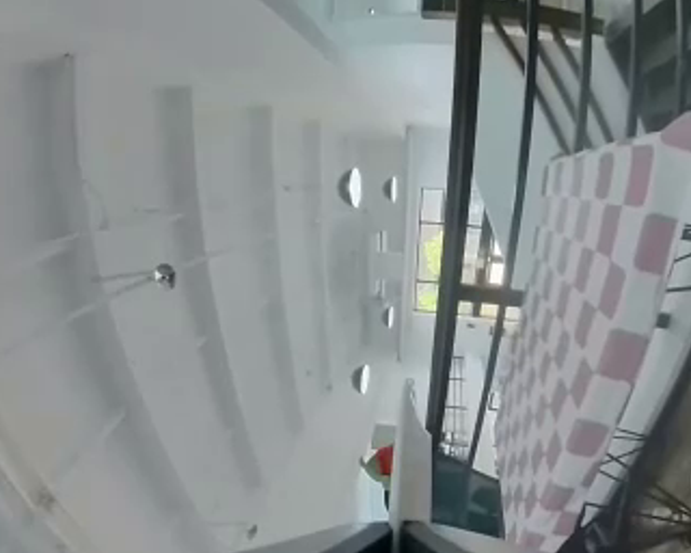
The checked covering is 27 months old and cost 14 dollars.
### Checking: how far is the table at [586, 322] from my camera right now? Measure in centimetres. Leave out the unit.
52.2

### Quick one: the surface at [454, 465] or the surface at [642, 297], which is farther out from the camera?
surface at [454, 465]

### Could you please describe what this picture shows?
A sideways view of a bright indoor space with a white beamed ceiling, dark metal bars, a window in the background and a pink-and-white checked surface on the right.

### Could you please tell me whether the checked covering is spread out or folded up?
Spread out

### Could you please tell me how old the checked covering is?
27 months

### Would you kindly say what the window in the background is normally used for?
It lets in daylight and lets people see outside.

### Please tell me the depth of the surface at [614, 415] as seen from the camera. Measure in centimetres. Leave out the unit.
42.8

